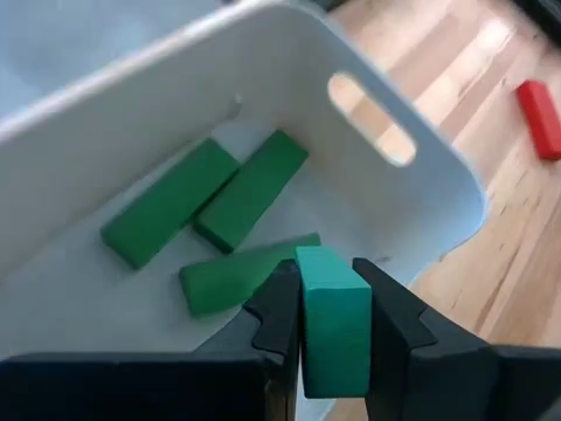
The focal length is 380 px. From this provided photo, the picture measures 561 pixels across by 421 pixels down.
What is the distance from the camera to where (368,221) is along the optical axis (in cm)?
22.6

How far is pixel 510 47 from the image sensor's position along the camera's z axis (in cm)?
37.1

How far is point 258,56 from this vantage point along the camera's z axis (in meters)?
0.189

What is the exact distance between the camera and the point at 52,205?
0.155m

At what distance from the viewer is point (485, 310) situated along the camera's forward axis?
0.247 m

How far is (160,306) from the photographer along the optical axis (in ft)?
0.595

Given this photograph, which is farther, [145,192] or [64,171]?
[145,192]

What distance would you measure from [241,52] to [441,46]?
0.235 m

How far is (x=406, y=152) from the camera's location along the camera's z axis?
273 millimetres

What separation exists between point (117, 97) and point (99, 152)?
0.028 meters

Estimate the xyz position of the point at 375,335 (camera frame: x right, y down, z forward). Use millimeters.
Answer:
(19, 25, 76)

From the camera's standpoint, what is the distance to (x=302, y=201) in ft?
0.744

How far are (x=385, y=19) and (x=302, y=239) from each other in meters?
0.228

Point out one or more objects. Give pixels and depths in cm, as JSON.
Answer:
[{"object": "green block", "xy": [332, 318], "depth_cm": 7.8}, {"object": "white bin", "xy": [429, 176], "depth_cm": 18.3}]

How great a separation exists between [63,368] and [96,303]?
0.155m

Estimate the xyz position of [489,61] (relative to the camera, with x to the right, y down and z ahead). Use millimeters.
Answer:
(198, -141, 351)

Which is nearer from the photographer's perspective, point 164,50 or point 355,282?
point 355,282

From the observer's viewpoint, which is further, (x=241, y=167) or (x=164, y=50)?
(x=241, y=167)
